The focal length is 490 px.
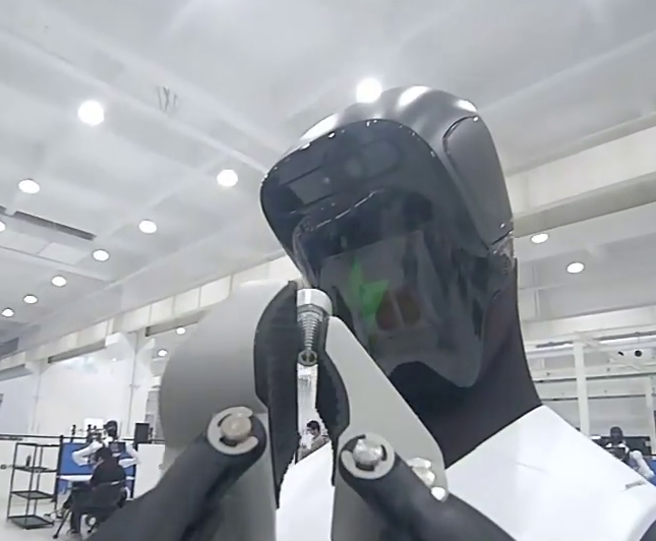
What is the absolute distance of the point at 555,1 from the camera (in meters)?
3.476

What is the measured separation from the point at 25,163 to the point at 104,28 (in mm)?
2236

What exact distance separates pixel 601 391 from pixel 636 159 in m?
3.612

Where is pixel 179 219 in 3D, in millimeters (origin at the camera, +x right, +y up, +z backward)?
(-1882, 652, -6180)

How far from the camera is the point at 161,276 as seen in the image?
7.434 meters

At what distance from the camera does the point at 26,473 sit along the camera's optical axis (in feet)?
18.813

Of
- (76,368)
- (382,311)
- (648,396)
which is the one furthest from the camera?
(76,368)

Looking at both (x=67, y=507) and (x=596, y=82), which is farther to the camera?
(x=67, y=507)

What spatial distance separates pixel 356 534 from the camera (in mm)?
85

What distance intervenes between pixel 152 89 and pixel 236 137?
2.831 feet

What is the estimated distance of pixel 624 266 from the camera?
5.833 metres

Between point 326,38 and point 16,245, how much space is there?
17.128 ft

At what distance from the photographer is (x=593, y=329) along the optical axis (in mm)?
6308

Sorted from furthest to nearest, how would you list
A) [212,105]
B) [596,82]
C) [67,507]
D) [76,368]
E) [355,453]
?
1. [76,368]
2. [67,507]
3. [212,105]
4. [596,82]
5. [355,453]

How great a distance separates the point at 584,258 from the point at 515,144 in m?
1.997

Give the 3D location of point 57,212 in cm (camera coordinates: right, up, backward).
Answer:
(-343.9, 75.7, -606.9)

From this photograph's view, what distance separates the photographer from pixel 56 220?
6244 millimetres

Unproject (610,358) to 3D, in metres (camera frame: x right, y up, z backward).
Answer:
(3.830, -1.184, -6.592)

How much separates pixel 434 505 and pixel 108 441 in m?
6.953

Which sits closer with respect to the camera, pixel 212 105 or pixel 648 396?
pixel 212 105

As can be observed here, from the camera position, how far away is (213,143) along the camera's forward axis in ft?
15.911

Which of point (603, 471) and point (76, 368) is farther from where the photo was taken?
point (76, 368)

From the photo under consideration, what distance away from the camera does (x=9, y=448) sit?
5.880m
